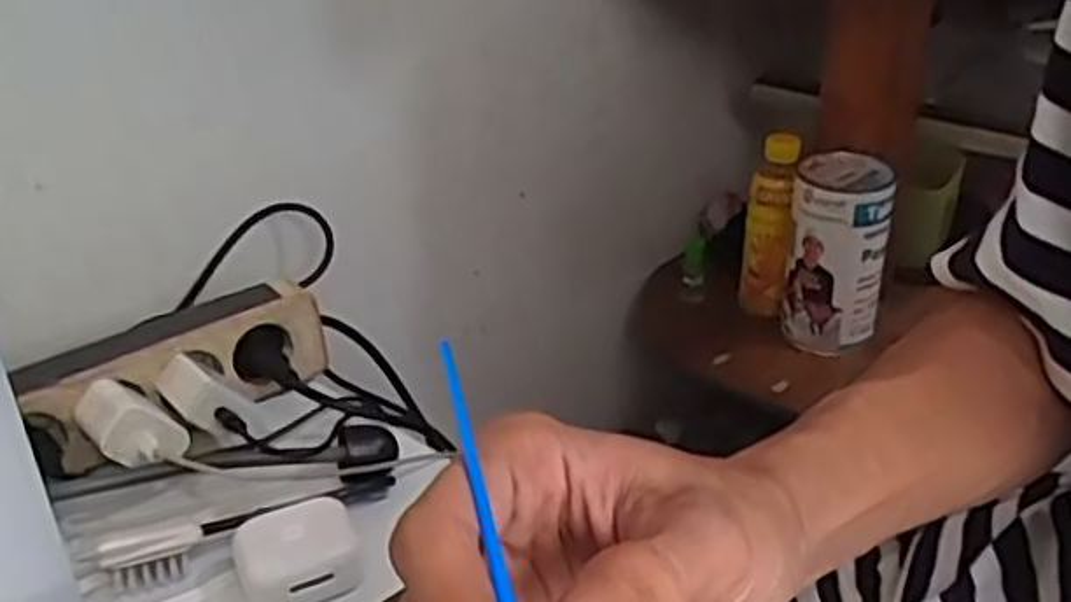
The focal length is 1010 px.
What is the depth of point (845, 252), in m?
0.89
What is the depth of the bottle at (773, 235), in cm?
97.1
